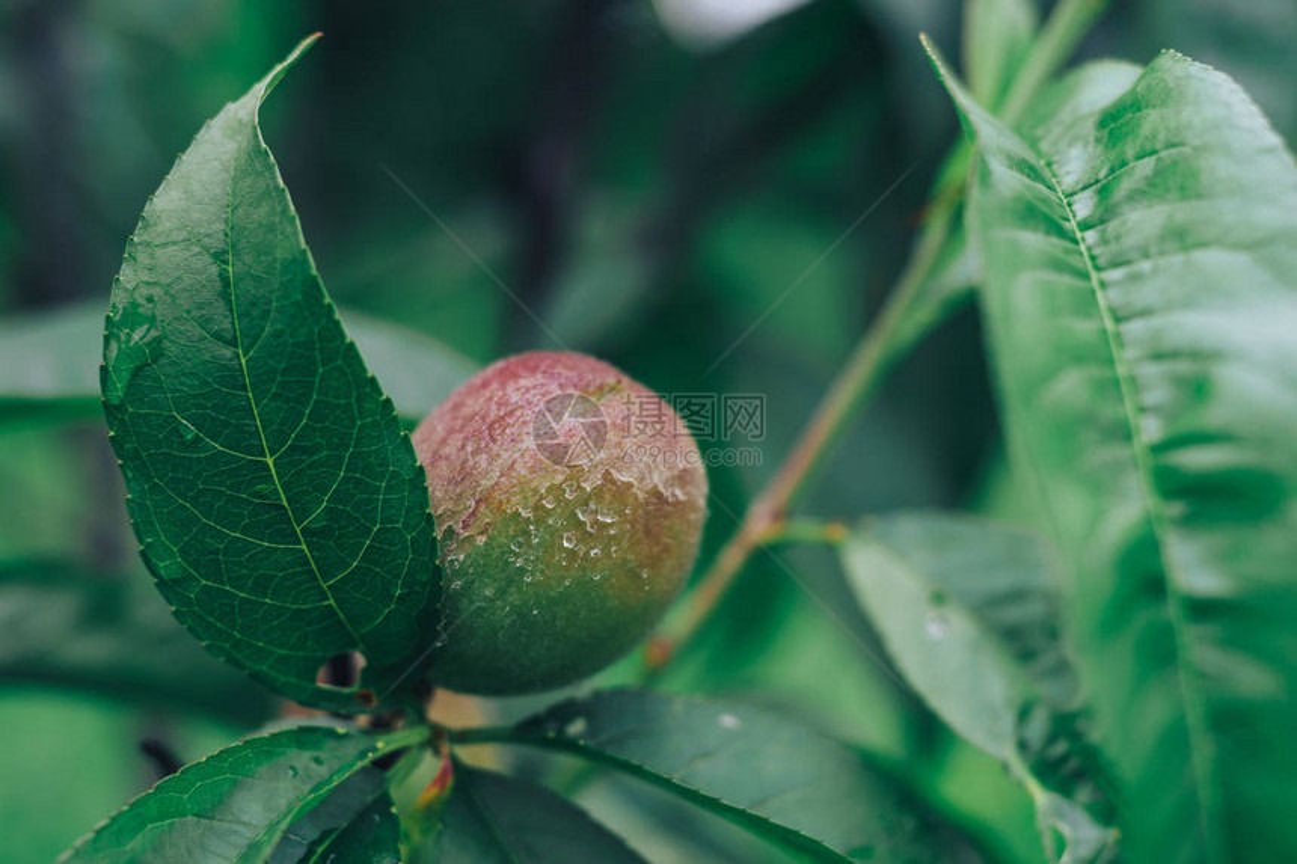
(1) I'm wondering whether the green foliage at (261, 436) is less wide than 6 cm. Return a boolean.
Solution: True
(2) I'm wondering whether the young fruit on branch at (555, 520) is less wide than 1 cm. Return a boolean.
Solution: False
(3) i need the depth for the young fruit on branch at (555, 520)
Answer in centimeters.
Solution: Close to 15.6 cm.
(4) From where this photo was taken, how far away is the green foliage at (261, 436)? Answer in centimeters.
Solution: Estimated at 14.8 cm.
